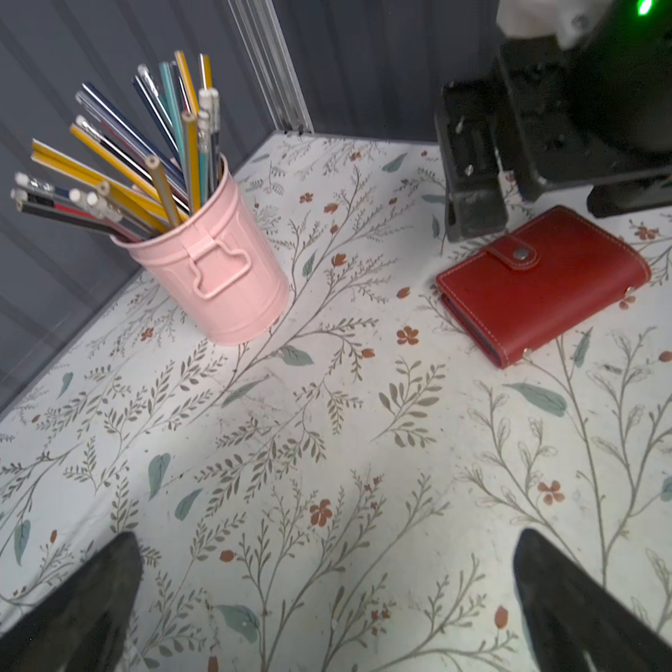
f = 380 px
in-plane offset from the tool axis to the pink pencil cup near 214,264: 74 millimeters to the left and 11 millimeters up
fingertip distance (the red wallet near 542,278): 221 millimeters
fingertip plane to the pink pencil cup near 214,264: 197 millimeters
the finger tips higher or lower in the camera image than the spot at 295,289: lower
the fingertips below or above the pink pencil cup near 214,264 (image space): below
